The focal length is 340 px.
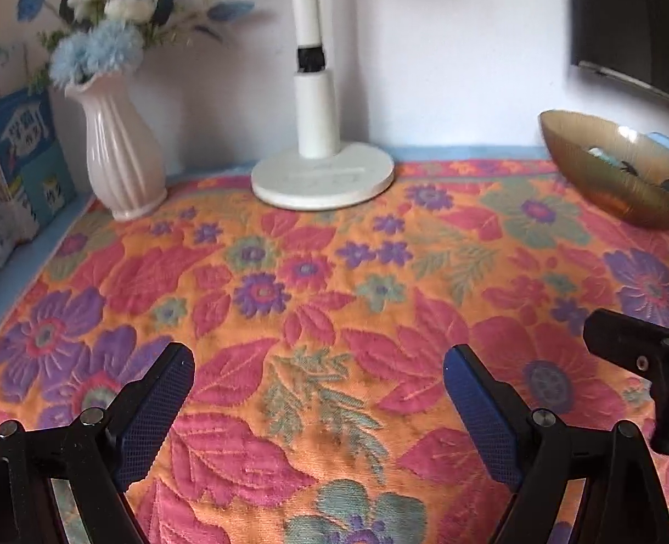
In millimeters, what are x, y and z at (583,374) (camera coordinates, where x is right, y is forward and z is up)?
(146, 151, -61)

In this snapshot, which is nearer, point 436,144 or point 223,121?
point 223,121

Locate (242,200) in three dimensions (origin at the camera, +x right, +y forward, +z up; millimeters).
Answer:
(-95, 333, 74)

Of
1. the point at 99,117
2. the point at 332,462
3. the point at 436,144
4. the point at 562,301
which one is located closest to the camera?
the point at 332,462

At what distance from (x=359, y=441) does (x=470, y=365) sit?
7.3 cm

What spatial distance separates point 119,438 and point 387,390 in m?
0.13

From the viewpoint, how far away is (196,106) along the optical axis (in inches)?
15.59

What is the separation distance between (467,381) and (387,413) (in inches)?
2.70

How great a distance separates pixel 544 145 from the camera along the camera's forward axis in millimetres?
473

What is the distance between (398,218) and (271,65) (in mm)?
273

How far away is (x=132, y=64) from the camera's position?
0.776ft

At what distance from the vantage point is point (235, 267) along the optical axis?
0.25 m

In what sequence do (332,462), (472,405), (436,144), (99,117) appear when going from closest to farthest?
(472,405) < (332,462) < (99,117) < (436,144)

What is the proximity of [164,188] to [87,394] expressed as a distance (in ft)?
0.90

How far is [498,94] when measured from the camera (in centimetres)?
42.0

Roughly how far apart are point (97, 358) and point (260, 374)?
0.11 metres

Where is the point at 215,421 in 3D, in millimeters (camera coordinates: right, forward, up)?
(-58, 150, -76)

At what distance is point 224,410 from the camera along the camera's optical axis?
0.15m

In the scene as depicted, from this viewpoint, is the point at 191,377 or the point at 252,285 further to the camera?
the point at 252,285

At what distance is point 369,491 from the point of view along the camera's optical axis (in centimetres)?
12.2

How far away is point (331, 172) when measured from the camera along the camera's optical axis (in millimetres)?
341

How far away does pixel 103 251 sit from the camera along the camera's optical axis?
0.896 ft

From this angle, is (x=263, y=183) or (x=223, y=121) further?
(x=223, y=121)
